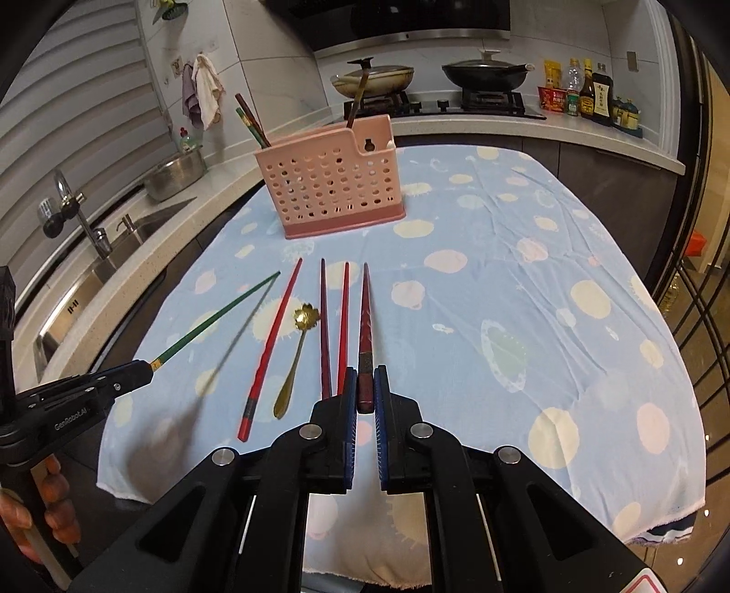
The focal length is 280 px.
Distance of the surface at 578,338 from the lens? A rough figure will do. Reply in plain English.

20 centimeters.

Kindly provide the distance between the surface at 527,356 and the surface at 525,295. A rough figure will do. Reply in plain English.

I'd say 7 centimeters.

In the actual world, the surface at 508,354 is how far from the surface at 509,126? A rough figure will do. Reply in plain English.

About 71 centimeters apart.

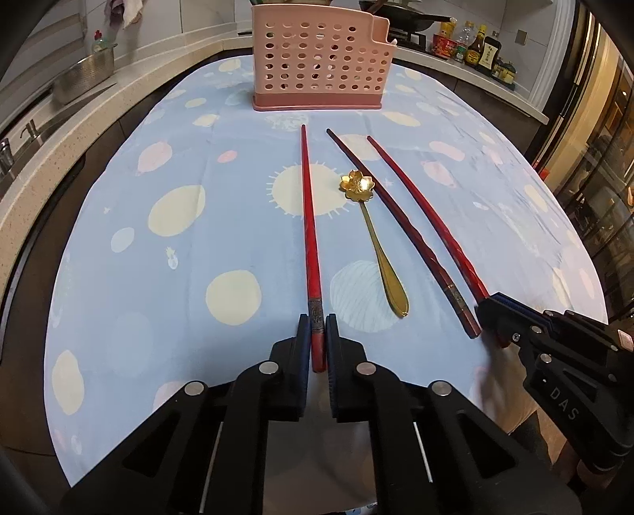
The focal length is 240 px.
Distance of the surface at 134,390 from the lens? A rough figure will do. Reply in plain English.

9 centimeters.

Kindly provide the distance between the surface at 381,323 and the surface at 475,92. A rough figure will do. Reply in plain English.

I'd say 96 centimeters.

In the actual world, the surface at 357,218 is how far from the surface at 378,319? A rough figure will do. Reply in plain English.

About 8 centimeters apart.

